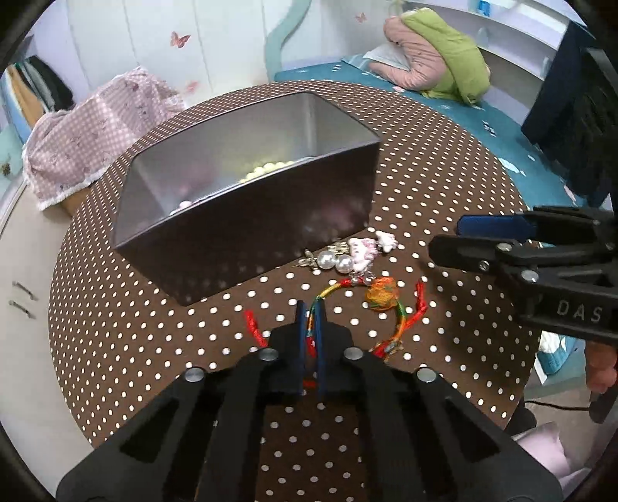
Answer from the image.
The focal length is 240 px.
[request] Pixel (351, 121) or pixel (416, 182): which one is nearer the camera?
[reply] Pixel (351, 121).
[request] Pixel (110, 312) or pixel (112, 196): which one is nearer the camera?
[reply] Pixel (110, 312).
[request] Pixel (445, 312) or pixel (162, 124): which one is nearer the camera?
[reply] Pixel (445, 312).
